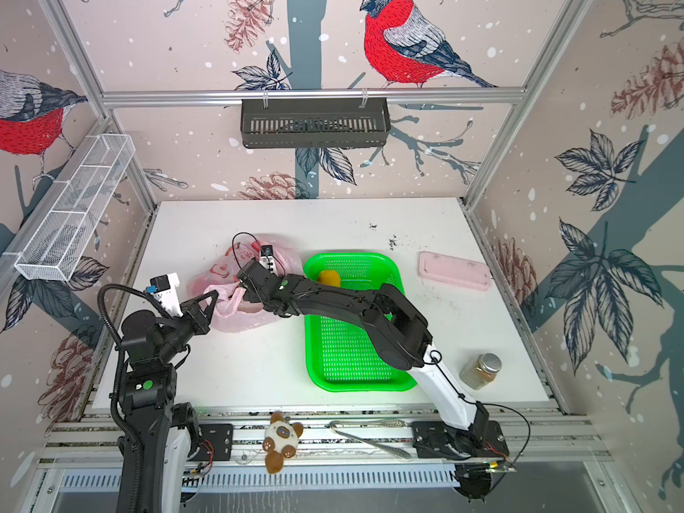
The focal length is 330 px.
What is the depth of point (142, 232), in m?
1.234
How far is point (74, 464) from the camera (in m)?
0.735
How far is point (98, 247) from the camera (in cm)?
97.3
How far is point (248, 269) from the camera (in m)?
0.743
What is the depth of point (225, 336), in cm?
91.5
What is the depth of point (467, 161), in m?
1.173
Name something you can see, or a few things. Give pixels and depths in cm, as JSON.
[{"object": "small glass jar", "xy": [484, 371], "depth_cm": 75.3}, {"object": "white wire mesh shelf", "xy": [54, 249], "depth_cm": 71.8}, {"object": "brown white plush toy", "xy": [282, 437], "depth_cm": 72.6}, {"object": "black hanging wire basket", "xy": [266, 123], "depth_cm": 97.4}, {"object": "metal tongs", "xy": [332, 425], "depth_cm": 77.0}]
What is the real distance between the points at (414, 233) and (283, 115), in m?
0.592
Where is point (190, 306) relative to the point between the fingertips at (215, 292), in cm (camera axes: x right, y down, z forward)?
-2.6, 0.8, -9.8
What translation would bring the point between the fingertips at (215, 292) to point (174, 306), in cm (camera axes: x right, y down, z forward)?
-6.4, 1.1, -8.5
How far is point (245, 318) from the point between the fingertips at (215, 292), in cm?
11.8
